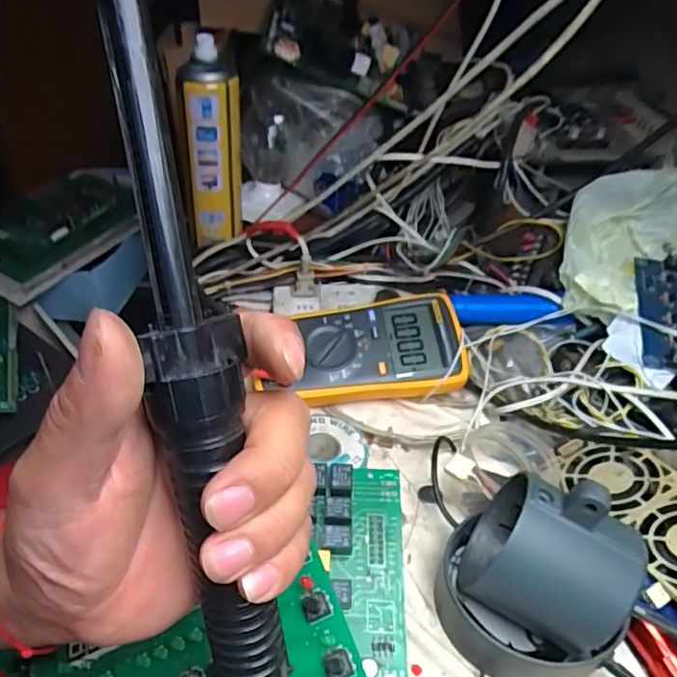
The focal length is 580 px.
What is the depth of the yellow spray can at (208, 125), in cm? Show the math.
Opposite edges: (203, 30), (219, 241)
Physical span ≈ 23.1 cm
Apparent span = √((219 - 203)² + (241 - 30)²) = 212 px
Depth = focal length × physical span / apparent span = 580 × 23.1 / 212 = 63.2 cm
